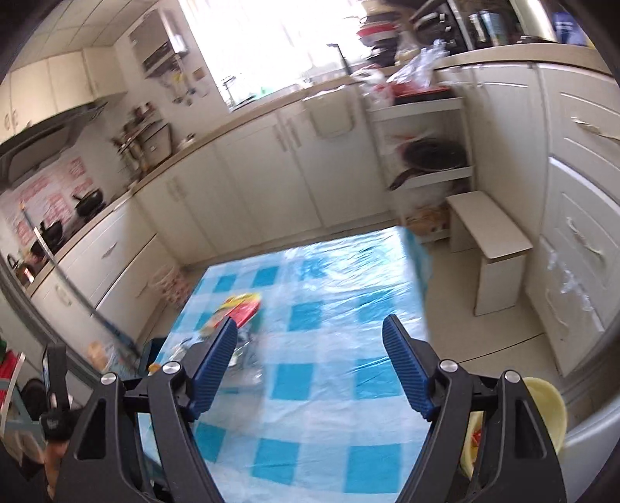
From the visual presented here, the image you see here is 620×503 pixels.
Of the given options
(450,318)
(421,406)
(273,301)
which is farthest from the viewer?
(450,318)

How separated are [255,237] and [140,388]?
1.352 m

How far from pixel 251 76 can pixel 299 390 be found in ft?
5.834

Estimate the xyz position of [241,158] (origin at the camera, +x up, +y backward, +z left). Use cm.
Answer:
(49.7, -107.3, 33.7)

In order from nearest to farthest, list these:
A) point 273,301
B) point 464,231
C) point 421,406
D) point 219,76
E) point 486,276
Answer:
point 421,406 < point 273,301 < point 486,276 < point 464,231 < point 219,76

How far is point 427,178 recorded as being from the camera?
0.773 m

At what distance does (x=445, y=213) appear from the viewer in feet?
2.867

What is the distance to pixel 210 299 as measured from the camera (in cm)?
49.4

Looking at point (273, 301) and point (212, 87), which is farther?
point (212, 87)

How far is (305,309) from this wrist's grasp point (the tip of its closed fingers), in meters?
0.253

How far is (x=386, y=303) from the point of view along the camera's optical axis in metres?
0.325

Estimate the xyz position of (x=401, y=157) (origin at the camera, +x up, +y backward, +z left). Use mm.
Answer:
(422, -872, -378)

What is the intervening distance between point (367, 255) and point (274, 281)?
0.187 m

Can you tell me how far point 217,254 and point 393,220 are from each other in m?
1.101

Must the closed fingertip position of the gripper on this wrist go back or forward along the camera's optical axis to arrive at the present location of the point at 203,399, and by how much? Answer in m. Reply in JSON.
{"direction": "back", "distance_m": 0.062}

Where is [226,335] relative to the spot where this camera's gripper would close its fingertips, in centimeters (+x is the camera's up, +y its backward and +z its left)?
(0.2, 3.0, 3.9)

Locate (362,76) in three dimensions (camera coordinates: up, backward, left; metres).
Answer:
(0.691, -0.687, -0.197)

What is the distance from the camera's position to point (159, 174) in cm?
114.7

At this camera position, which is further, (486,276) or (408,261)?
(486,276)

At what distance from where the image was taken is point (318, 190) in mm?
1133

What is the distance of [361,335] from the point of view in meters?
0.301

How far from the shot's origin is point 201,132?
4.758 feet

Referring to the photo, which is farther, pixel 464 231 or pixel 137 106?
pixel 137 106

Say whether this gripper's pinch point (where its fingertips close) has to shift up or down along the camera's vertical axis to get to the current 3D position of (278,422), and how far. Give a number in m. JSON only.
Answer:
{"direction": "down", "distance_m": 0.160}

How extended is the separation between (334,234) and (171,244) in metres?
1.126

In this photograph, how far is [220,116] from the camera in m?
1.387

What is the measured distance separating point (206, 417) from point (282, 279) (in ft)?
0.945
